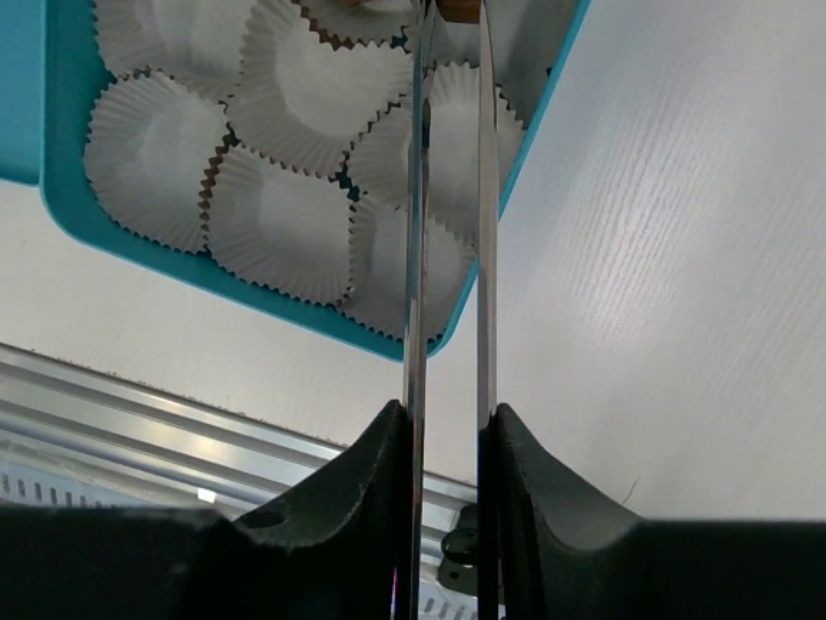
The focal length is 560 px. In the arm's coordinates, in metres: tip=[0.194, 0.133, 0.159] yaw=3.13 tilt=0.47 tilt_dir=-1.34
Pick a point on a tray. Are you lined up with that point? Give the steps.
Tray: at (78, 78)
Where the gripper would land: (489, 260)
Error right in the image ≈ -0.171 m
Error up in the image ≈ 0.083 m
Image right, in the arm's axes = (cos(yaw), sin(yaw)) = (cos(3.13), sin(3.13)) = (-1.000, 0.012)
Image up, in the arm's axes = (-sin(yaw), cos(yaw)) = (-0.012, -1.000)
Move = error right * image right + error up * image up = -0.171 * (-1.000, 0.012) + 0.083 * (-0.012, -1.000) = (0.170, -0.085) m
New position = tip + move = (0.194, 0.133) + (0.170, -0.085) = (0.364, 0.048) m
Length of the move = sqrt(0.170^2 + (-0.085)^2) = 0.190 m
Lined up (within 0.02 m)? 0.190 >= 0.02, so no
